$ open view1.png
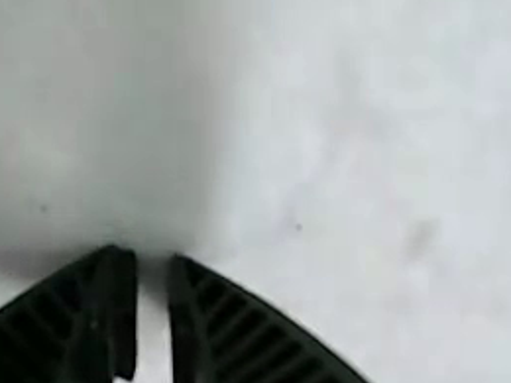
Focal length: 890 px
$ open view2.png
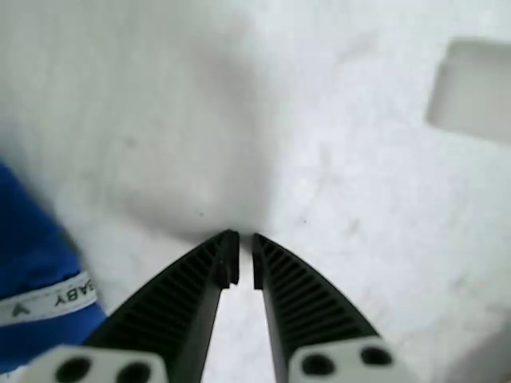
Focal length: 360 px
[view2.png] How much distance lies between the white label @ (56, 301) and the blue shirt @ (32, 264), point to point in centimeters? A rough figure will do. 2
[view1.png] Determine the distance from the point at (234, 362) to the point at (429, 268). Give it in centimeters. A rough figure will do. 7
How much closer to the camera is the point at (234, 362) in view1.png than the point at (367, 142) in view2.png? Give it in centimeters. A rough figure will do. 3
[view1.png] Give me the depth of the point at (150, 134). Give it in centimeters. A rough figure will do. 15
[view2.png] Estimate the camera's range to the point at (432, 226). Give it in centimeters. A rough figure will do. 16
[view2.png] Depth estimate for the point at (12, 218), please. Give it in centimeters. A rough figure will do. 14
